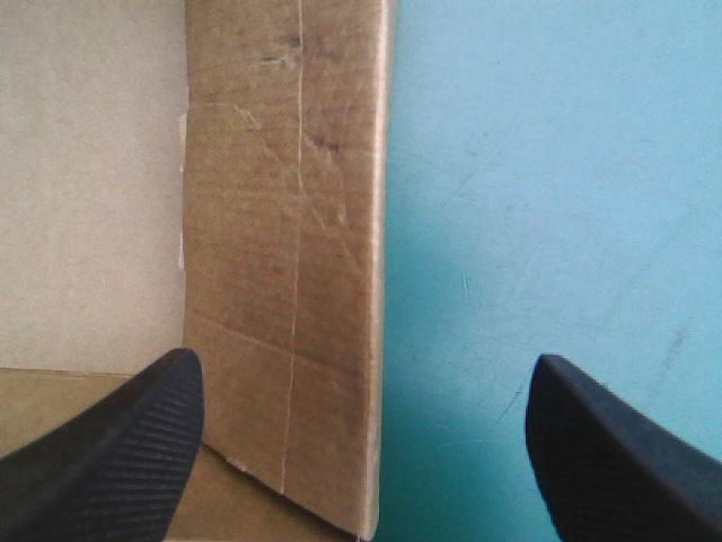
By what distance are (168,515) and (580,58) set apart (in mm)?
222

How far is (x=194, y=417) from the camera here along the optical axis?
0.116 metres

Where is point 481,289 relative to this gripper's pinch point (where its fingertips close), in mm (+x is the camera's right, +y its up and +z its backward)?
(52, 12, -123)

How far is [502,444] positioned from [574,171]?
0.407ft

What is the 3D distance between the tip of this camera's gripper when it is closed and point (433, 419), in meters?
0.140

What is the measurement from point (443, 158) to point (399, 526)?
0.166 meters

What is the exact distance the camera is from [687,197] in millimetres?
237

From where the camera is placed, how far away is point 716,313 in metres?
0.241

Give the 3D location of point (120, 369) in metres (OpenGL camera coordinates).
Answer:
(-0.107, -0.056, -0.250)

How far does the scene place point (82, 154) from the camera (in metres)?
0.243

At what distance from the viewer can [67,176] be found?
244 millimetres

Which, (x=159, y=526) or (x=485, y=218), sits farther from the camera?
(x=485, y=218)

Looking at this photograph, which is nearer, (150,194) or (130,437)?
(130,437)

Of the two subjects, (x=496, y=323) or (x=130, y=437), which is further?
(x=496, y=323)

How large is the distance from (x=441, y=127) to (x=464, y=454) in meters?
0.145

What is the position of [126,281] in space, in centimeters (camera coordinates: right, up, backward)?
(-10.3, -1.6, -24.7)

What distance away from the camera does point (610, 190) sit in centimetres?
23.8

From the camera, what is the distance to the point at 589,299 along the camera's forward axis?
0.243 m

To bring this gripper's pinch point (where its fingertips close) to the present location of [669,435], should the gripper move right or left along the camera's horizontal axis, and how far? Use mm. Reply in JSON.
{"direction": "right", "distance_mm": 47}

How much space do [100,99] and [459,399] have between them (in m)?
0.203

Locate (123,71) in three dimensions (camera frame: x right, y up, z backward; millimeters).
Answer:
(-101, 74, -240)

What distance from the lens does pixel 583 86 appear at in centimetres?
23.5

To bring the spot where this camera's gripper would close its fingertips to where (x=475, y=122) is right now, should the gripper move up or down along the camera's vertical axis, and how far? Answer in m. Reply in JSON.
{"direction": "up", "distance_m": 0.084}

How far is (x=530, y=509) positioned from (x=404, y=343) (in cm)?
9.3

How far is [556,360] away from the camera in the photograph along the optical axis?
4.52 inches
